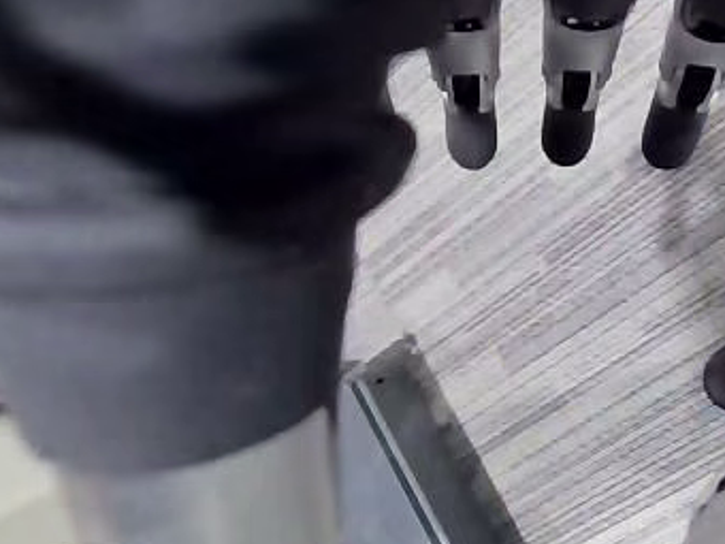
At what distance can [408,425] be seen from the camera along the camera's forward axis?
66.6 centimetres

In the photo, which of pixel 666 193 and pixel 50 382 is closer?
pixel 50 382

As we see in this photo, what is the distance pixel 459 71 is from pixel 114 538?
12.0 centimetres

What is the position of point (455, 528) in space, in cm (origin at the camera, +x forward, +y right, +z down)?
(62.9, 9.2, 25.6)

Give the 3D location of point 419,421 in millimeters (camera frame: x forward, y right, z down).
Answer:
(672, 60, 157)

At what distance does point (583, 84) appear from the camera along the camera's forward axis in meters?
0.17

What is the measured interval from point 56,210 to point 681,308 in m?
0.58

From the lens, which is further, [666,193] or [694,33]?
[666,193]

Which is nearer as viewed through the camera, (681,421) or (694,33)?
(694,33)

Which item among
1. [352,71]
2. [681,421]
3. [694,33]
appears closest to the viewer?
[352,71]

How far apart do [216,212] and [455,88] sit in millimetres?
119

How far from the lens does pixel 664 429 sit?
54.8 cm

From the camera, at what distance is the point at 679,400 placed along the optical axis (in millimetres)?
542

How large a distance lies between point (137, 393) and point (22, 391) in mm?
11

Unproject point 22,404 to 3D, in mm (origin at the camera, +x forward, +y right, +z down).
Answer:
(71, -33, 13)

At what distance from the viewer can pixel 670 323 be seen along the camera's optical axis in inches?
21.53

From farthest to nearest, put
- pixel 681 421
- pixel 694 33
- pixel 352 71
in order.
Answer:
pixel 681 421, pixel 694 33, pixel 352 71

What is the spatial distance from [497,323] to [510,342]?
0.92 inches

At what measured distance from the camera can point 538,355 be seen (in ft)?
2.00

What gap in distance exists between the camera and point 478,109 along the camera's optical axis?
0.594ft

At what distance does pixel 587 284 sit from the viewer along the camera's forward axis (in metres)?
0.59

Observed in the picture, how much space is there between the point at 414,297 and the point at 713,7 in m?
0.59

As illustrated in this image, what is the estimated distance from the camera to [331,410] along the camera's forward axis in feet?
0.26
